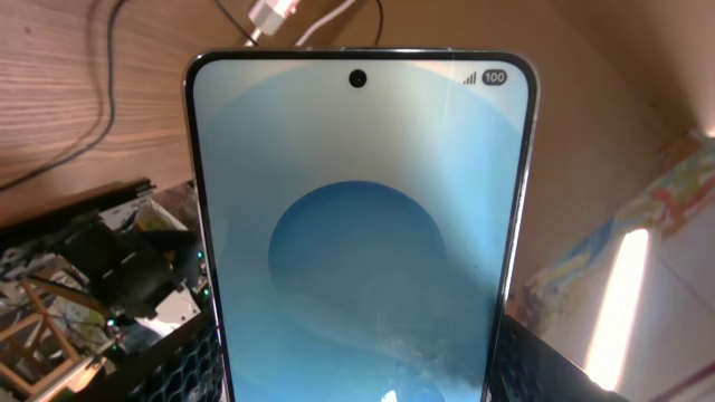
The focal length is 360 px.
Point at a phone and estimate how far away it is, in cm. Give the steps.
Location: (361, 146)
Edges: (202, 225), (517, 225)
Apparent span = 517 − 202 = 315 px
True span ≈ 7.1 cm
Distance = focal length × true span ÷ apparent span = 360 × 7.1 ÷ 315 = 8.1 cm
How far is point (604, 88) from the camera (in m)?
0.774
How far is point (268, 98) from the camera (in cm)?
7.5
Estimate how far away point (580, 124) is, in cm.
80.9
